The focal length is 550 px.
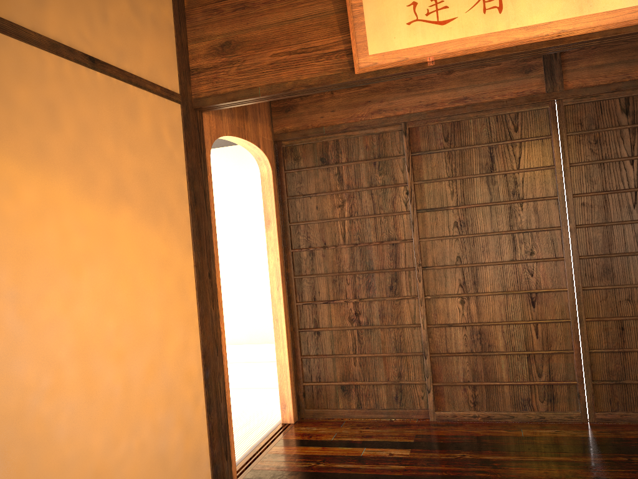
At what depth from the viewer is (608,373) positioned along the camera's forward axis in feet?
11.1

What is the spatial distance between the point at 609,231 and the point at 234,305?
194 inches

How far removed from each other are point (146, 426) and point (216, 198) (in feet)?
17.2

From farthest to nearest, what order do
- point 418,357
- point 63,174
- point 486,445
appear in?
point 418,357, point 486,445, point 63,174

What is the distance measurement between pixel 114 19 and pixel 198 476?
209cm

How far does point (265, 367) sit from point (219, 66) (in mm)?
3703

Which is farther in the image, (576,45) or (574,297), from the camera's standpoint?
(574,297)

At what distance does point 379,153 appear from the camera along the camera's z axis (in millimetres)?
3829

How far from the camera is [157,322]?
7.89ft

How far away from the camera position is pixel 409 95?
371 centimetres

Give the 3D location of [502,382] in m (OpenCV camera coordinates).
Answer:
(1.18, 1.02, 3.54)

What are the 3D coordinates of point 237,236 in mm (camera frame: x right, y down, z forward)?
(-1074, 173, 7243)

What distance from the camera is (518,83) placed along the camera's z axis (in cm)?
351

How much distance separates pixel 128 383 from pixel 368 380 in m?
2.05

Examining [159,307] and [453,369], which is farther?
[453,369]

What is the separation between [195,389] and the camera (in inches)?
104

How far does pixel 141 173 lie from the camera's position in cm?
240

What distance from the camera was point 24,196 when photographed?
1772mm

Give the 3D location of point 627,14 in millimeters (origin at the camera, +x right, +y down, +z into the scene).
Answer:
(1270, -863, 2277)

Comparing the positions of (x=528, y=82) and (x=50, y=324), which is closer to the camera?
(x=50, y=324)

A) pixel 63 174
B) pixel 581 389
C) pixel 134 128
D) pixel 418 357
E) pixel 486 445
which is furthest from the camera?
pixel 418 357

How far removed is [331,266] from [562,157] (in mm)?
1665

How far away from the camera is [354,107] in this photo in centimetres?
382
